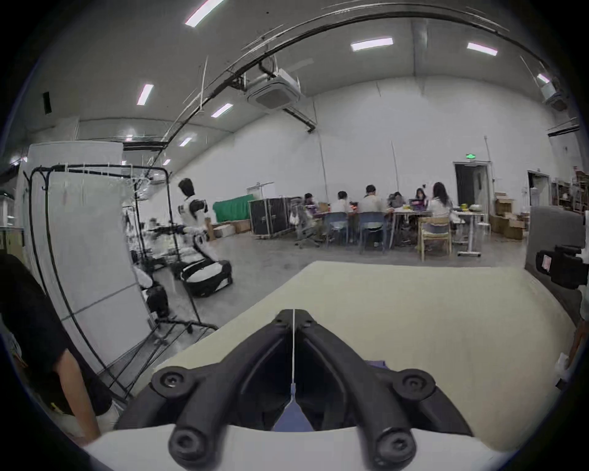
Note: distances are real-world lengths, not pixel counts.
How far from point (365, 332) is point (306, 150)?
6.75 meters

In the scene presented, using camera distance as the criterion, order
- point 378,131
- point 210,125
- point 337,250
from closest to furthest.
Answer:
point 337,250 → point 378,131 → point 210,125

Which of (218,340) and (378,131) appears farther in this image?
(378,131)

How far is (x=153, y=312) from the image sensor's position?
4.444 feet

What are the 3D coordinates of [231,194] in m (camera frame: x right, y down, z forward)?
(-3.368, -2.222, 8.694)

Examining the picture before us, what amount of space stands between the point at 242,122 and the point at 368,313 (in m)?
9.05

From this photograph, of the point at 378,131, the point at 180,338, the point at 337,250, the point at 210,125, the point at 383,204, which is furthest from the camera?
the point at 210,125

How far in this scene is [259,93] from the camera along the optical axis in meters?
2.54

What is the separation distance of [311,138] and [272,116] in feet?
7.72

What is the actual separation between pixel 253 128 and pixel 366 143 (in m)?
5.33

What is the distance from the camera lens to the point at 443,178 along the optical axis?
13.142 feet

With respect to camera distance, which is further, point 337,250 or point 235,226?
point 235,226

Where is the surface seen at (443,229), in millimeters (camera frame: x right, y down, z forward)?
(2367, -110, 2114)

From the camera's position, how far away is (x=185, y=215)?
1.91 m

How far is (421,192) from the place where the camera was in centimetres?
333.6

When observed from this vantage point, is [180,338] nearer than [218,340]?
No

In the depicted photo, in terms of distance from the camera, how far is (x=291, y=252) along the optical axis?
376.6 centimetres

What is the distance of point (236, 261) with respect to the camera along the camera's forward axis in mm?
3543

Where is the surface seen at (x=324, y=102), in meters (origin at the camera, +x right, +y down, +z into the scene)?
(1.137, -5.141, 5.358)

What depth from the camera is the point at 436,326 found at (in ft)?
1.70

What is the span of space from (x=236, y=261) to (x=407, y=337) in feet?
11.51

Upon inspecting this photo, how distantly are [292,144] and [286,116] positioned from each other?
54.81 inches

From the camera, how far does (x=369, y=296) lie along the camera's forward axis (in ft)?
2.88
